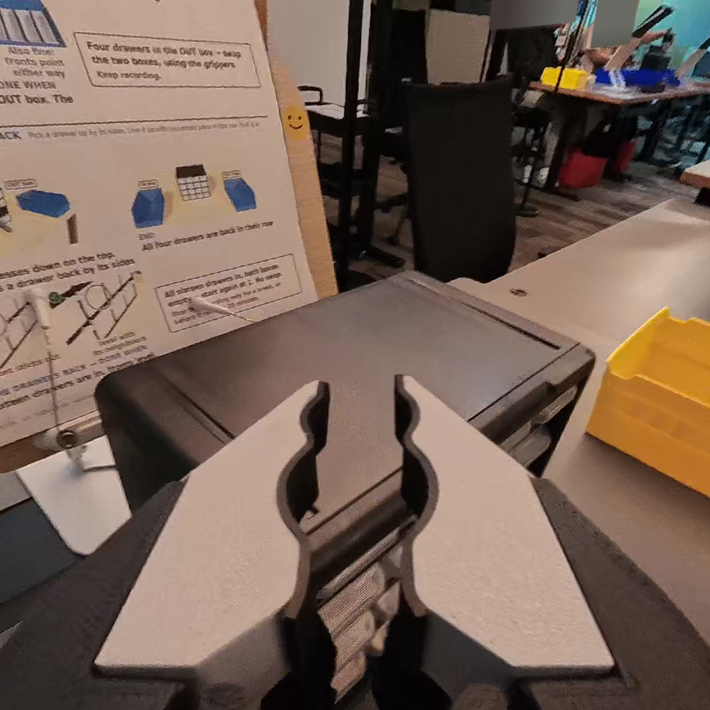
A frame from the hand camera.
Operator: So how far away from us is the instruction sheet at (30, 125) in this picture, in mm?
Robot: 314 mm.
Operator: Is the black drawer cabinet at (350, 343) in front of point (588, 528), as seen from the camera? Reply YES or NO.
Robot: NO.
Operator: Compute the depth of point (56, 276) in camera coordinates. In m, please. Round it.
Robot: 0.33 m.
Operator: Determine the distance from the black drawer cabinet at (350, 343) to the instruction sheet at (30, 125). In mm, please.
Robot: 221 mm.
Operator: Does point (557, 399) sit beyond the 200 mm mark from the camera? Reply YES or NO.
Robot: YES.
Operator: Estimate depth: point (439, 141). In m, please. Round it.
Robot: 1.06 m.
